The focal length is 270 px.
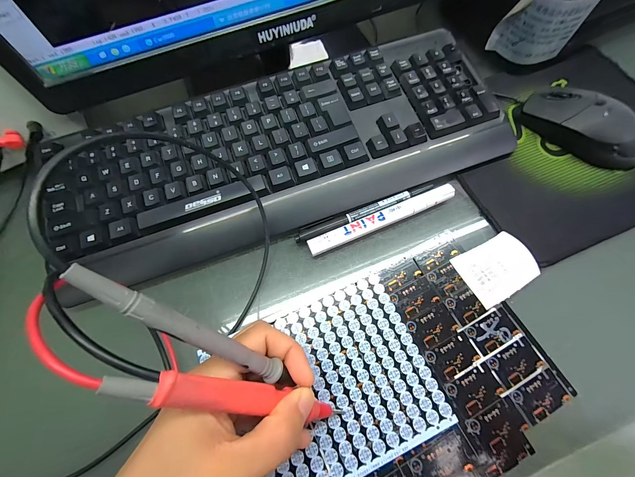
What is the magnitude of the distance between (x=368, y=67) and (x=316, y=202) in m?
0.15

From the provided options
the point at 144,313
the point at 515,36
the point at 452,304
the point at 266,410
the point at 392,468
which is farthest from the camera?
the point at 515,36

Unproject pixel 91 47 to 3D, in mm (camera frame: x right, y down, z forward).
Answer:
(-181, -153, 215)

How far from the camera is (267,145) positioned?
0.25m

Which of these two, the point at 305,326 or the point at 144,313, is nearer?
the point at 144,313

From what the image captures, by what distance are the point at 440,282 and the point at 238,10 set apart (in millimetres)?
284

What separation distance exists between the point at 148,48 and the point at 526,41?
36.8 centimetres

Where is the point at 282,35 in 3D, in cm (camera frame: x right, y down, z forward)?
(-3.3, -18.9, 25.0)

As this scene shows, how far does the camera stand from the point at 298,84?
0.875ft

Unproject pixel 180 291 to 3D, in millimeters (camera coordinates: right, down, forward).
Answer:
(-123, 48, 240)

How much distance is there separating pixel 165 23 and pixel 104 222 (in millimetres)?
171

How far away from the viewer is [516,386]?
18.9 centimetres

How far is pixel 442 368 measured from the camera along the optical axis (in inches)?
7.68

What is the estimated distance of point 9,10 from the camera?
185 mm

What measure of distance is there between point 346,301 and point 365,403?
0.07 m

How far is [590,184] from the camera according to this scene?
10.04 inches

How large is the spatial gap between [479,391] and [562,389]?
5.7cm

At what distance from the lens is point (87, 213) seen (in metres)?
0.24

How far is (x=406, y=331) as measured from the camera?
0.20 meters

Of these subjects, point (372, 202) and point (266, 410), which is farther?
point (372, 202)

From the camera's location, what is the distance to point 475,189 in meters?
0.26

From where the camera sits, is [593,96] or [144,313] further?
[593,96]

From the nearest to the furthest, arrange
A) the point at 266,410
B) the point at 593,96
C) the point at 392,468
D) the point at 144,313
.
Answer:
the point at 144,313, the point at 266,410, the point at 392,468, the point at 593,96
